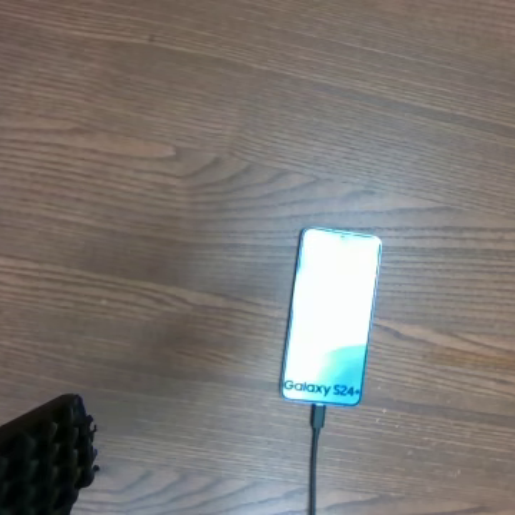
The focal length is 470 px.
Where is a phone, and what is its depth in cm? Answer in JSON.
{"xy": [334, 298], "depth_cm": 42.6}
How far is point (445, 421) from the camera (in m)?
0.449
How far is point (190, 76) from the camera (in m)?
0.419
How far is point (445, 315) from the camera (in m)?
0.452
